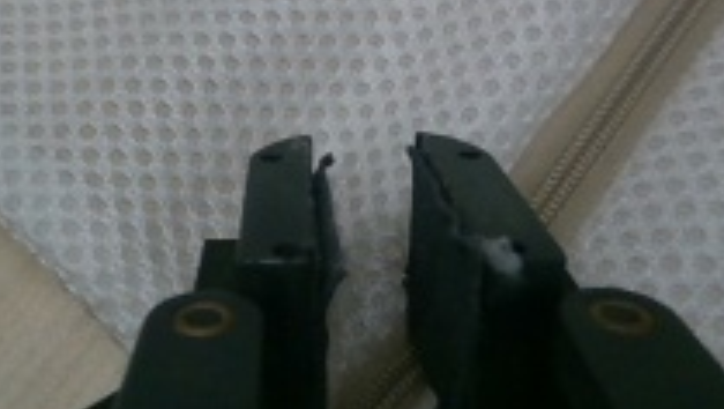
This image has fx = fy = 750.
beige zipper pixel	x=684, y=22
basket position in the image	No basket visible.
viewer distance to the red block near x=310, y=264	Not in frame.
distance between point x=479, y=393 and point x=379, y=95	5.1cm.
